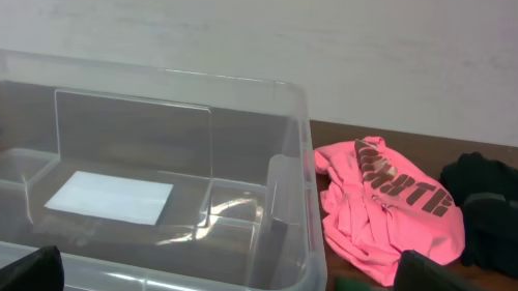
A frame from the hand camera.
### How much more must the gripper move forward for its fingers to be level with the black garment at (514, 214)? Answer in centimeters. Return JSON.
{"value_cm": 22.1}

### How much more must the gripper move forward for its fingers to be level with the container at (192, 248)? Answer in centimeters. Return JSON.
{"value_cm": 18.4}

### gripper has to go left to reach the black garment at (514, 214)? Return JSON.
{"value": false}

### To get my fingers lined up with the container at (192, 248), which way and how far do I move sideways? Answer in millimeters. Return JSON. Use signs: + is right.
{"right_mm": -37}

